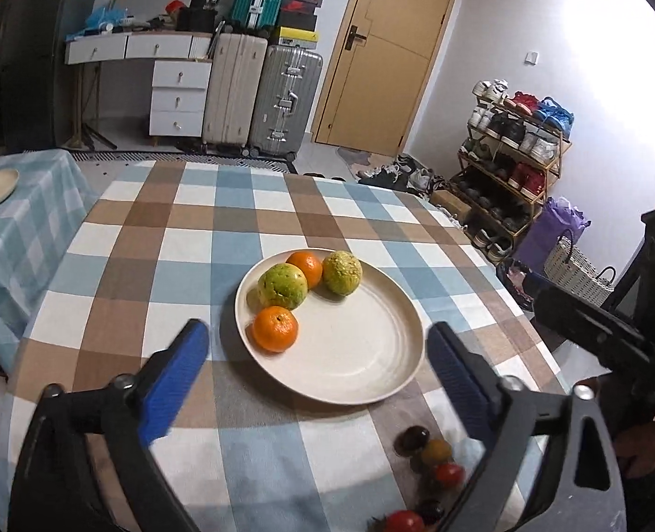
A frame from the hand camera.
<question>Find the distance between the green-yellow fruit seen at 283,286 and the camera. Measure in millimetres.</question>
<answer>around 298 millimetres</answer>
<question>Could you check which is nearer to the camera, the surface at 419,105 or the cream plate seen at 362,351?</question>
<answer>the cream plate seen at 362,351</answer>
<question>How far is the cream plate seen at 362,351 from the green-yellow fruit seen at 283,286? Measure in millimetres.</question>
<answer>around 122 millimetres</answer>
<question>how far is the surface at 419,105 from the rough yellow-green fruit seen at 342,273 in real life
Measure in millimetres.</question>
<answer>around 3254 millimetres</answer>
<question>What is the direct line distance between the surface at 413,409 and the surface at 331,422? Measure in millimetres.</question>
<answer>around 98 millimetres</answer>
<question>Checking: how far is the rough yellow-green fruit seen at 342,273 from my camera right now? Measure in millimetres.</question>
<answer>around 356 millimetres</answer>
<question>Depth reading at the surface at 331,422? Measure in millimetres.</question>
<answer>around 253 millimetres</answer>
